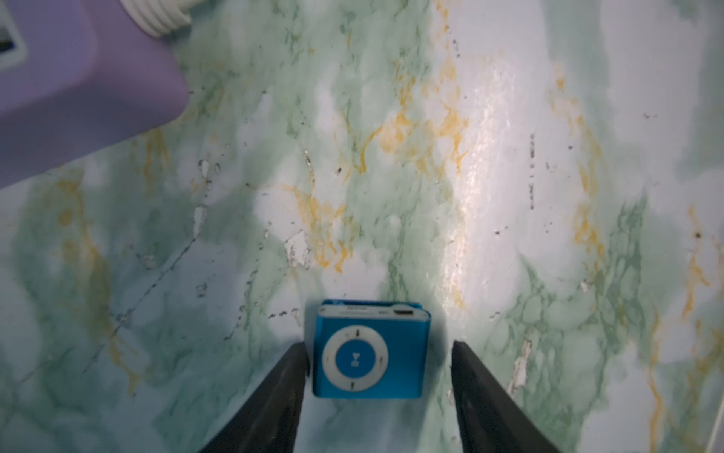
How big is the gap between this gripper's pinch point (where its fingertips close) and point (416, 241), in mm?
44

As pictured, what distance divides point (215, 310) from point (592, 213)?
0.492ft

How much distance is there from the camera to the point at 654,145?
0.333ft

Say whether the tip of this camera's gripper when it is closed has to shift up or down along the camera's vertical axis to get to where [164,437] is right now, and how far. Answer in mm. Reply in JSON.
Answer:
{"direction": "down", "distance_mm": 28}

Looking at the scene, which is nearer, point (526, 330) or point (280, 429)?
point (280, 429)

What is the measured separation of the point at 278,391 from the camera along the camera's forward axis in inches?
2.79

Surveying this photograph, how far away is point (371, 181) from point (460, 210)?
0.035 m

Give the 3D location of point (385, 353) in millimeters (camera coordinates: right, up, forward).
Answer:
(4, -45, 87)

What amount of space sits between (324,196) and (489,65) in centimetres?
7.5

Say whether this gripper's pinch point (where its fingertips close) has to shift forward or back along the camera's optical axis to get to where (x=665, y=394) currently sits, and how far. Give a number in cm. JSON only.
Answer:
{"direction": "forward", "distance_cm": 1.8}

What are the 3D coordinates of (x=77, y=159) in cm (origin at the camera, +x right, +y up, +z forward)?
(-9.9, 1.6, 8.4)

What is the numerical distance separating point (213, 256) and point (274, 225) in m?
0.024

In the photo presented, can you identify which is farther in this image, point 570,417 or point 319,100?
point 570,417

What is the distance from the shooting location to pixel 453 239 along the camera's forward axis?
0.097 m

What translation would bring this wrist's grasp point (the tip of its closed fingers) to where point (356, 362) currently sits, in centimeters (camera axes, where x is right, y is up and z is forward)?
(-0.6, 0.3, -0.9)

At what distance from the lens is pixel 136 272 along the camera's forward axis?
3.50 inches

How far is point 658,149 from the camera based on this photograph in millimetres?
102

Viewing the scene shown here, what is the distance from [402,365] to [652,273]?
113mm

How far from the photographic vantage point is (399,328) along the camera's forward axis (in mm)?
87

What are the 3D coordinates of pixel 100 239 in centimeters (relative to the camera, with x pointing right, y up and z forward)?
(-9.4, -0.8, 8.7)

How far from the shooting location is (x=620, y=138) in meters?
0.100

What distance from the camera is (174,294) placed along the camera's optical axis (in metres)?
0.091

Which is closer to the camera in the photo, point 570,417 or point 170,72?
point 170,72

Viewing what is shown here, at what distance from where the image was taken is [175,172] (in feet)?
0.285

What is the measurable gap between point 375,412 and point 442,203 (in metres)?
0.082
